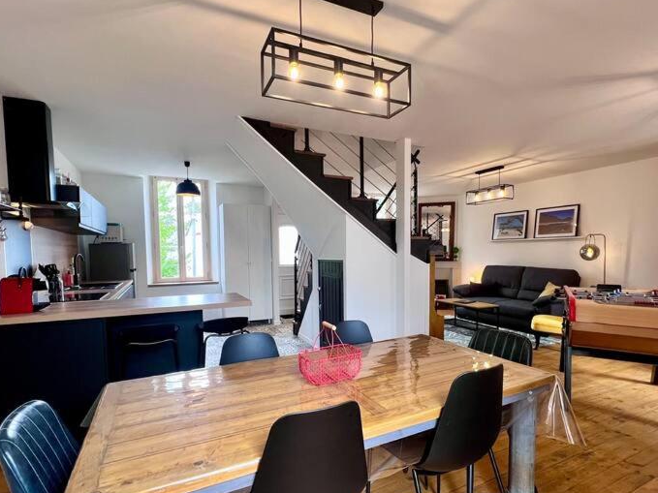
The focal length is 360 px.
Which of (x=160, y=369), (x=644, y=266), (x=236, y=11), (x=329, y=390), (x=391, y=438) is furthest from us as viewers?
(x=644, y=266)

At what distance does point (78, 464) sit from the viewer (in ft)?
3.25

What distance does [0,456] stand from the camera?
941 mm

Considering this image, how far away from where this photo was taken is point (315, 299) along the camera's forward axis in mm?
4959

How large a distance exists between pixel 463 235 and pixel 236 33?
6.51 meters

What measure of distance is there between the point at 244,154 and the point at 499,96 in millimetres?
2668

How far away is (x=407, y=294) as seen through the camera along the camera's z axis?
4.04 meters

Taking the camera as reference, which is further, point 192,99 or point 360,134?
point 360,134

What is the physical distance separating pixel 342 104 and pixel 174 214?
14.5 feet

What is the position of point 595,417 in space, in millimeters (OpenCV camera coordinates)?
(2195, 1416, 2809)

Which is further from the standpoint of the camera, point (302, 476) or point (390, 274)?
point (390, 274)

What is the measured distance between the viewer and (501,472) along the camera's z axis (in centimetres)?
215

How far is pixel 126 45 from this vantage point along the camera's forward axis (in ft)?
7.71

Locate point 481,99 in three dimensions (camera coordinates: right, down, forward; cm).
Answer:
(129, -123, 313)

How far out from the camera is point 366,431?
3.90 ft

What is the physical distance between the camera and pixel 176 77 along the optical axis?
278cm

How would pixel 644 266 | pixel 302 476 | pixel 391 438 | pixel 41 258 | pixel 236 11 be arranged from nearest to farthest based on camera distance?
1. pixel 302 476
2. pixel 391 438
3. pixel 236 11
4. pixel 41 258
5. pixel 644 266

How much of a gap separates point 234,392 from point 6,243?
8.97ft

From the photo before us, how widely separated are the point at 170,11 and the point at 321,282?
10.5ft

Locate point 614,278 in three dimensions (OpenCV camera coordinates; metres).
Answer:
(4.22, 0.49, 5.19)

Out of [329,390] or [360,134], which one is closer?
[329,390]

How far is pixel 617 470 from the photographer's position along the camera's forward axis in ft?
6.97

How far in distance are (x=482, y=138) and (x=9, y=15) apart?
13.3 feet
